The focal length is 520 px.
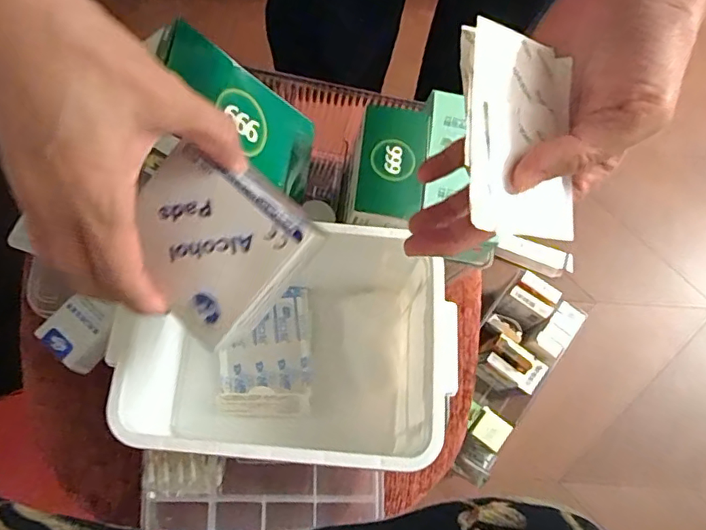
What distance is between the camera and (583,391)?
1038mm

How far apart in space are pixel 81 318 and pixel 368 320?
25.1cm

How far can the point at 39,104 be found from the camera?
19.3 cm

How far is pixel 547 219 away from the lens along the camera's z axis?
0.835ft

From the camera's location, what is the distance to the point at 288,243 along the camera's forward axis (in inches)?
9.74

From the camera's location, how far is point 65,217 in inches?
8.24

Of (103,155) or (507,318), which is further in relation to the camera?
(507,318)

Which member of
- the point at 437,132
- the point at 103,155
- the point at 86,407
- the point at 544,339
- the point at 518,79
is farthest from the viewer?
the point at 544,339

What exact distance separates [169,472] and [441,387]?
0.835 feet

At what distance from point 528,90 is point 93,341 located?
37.3 cm

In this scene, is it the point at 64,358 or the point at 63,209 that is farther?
the point at 64,358

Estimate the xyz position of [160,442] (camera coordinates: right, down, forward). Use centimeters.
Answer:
(-12.0, 11.1, 30.8)

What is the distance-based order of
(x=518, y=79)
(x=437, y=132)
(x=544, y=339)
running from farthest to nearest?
(x=544, y=339), (x=437, y=132), (x=518, y=79)

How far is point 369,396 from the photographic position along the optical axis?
45.0 centimetres

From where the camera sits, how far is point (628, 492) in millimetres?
985

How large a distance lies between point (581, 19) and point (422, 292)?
195mm

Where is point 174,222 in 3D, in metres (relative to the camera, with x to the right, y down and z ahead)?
(-0.091, -0.022, 0.256)

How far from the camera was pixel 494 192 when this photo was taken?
0.782ft

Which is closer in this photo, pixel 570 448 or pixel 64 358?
pixel 64 358

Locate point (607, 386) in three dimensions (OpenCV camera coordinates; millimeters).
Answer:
(498, 240, 1048)

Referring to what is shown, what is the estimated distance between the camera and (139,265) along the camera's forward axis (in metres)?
0.230

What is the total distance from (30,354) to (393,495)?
378 millimetres
